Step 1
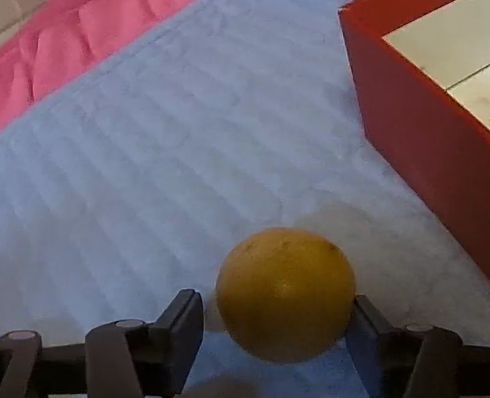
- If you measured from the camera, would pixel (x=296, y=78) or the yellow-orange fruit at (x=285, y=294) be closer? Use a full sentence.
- Measured from the camera, the closer of pixel (x=296, y=78) and the yellow-orange fruit at (x=285, y=294) is the yellow-orange fruit at (x=285, y=294).
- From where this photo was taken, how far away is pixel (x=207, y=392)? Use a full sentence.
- The distance between the lens and pixel (x=207, y=392) is 0.161 metres.
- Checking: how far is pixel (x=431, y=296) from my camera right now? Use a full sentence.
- The camera sees pixel (x=431, y=296) at a depth of 0.164 metres.
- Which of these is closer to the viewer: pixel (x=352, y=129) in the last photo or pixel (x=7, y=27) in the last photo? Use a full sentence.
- In the depth comparison of pixel (x=352, y=129) in the last photo and pixel (x=7, y=27) in the last photo, the closer one is pixel (x=352, y=129) in the last photo.
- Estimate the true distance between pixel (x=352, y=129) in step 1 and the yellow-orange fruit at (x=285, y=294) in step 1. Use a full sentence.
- A string stretched from pixel (x=352, y=129) in step 1 to the yellow-orange fruit at (x=285, y=294) in step 1 would measure 0.118 metres.
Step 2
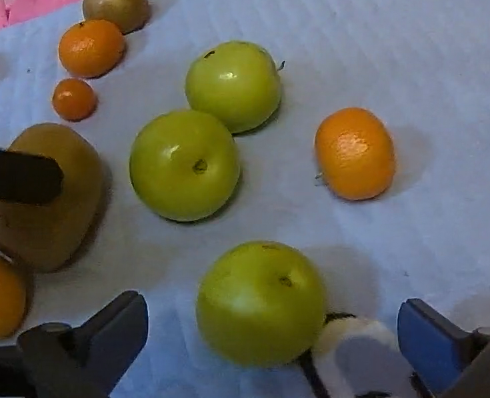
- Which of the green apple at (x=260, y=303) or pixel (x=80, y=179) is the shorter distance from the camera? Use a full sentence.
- Of the green apple at (x=260, y=303) and pixel (x=80, y=179), the shallower in depth is the green apple at (x=260, y=303).
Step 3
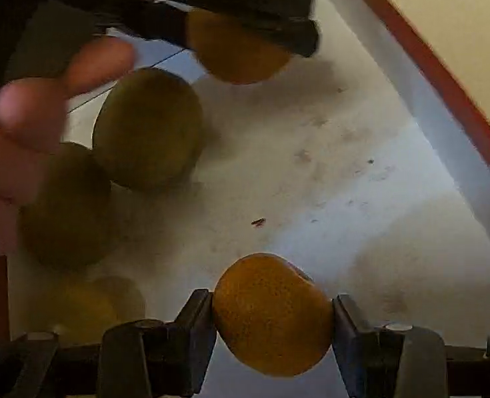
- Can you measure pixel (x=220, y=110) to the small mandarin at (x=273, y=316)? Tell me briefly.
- Straight-line distance, pixel (x=220, y=110) to the small mandarin at (x=273, y=316): 0.187 metres.
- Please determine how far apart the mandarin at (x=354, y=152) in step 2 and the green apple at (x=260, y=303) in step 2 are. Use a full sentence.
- The straight-line distance between the mandarin at (x=354, y=152) in step 2 and the green apple at (x=260, y=303) in step 2 is 0.083 metres.
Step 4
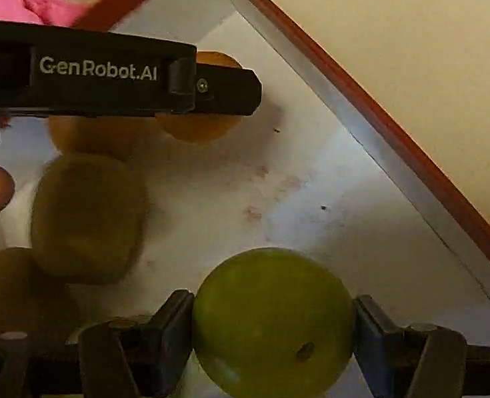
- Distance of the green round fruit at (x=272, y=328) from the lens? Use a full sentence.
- Along the camera's viewing axis, the green round fruit at (x=272, y=328) is 0.116 metres out.
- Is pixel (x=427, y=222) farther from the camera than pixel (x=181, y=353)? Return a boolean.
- True
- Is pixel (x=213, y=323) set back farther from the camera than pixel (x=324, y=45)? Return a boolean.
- False
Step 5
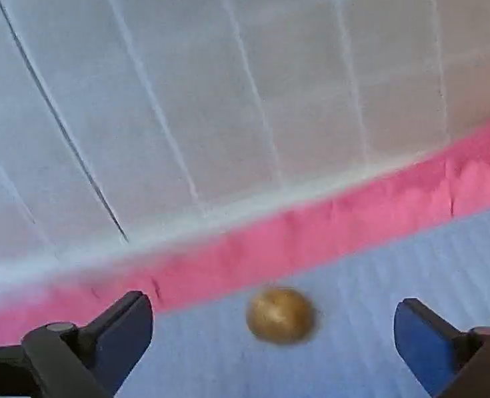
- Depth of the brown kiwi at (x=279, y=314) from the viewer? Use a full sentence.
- The estimated depth of the brown kiwi at (x=279, y=314) from the camera is 0.321 metres.
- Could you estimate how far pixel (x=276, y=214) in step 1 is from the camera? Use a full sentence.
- The z-distance from the camera to pixel (x=276, y=214) in step 1 is 0.201 metres.
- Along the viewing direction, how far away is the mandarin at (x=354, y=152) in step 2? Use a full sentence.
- From the look of it, the mandarin at (x=354, y=152) in step 2 is 0.210 metres from the camera.
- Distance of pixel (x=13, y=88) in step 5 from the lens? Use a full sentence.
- Looking through the camera, pixel (x=13, y=88) in step 5 is about 0.350 metres away.
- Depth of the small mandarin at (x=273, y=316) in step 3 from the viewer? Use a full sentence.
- Seen from the camera, the small mandarin at (x=273, y=316) in step 3 lies at a depth of 0.121 metres.
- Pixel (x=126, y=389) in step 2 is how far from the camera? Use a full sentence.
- Pixel (x=126, y=389) in step 2 appears at a camera distance of 0.188 metres.
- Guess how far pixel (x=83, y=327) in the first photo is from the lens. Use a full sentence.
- The estimated depth of pixel (x=83, y=327) in the first photo from the camera is 0.187 metres.
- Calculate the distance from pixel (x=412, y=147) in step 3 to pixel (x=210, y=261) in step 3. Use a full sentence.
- Pixel (x=210, y=261) in step 3 lies at a distance from pixel (x=412, y=147) in step 3 of about 0.113 metres.
